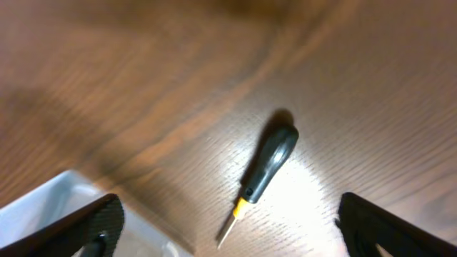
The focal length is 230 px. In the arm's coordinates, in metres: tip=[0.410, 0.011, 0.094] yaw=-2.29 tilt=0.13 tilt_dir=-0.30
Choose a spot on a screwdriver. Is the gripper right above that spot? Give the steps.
Screwdriver: pixel (276, 149)
Spot straight below the gripper: (233, 131)
Gap right in the picture ≈ 0.033 m
Gap up in the picture ≈ -0.007 m
Picture right, in the arm's axes = (cos(yaw), sin(yaw)) = (cos(-2.29), sin(-2.29)) = (-0.659, -0.752)
Picture up, in the arm's axes = (-sin(yaw), cos(yaw)) = (0.752, -0.659)
Move = gap right × picture right + gap up × picture up = 0.033 × (-0.659, -0.752) + (-0.007) × (0.752, -0.659) = (-0.027, -0.020) m
Target = tip + move = (0.410, 0.011) + (-0.027, -0.020) = (0.383, -0.009) m
Distance to move = √((-0.027)² + (-0.020)²) = 0.034 m
Lined up (within 0.02 m)? 0.034 ≥ 0.02, so no
